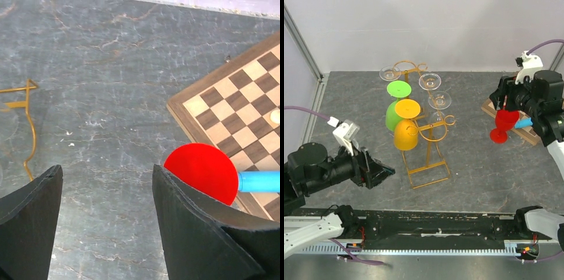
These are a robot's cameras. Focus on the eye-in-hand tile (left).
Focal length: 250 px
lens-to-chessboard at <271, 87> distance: 434 mm.
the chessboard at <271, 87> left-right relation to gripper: Right.
